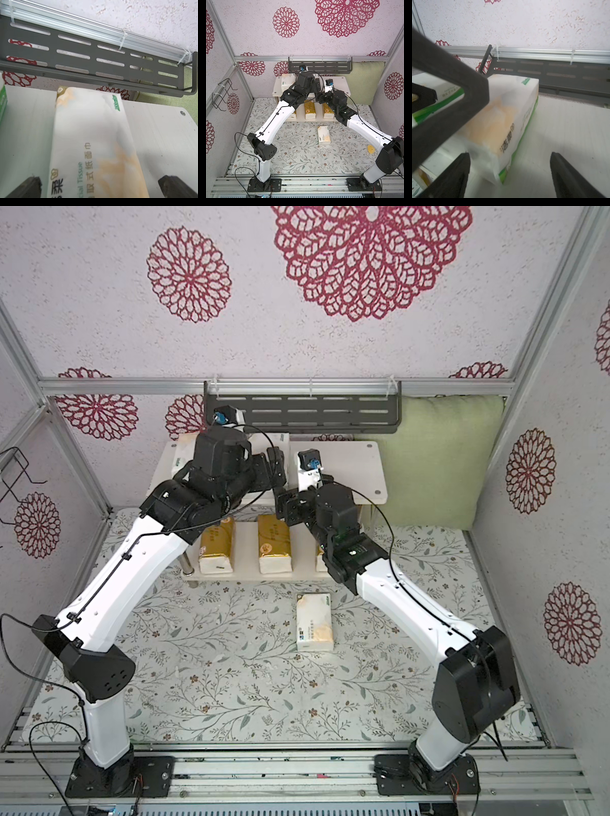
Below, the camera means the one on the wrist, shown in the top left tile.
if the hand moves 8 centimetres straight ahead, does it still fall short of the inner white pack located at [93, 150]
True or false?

False.

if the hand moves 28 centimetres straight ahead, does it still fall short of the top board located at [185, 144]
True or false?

False.

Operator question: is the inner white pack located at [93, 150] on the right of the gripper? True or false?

False.

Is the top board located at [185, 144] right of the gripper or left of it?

I'd say right.

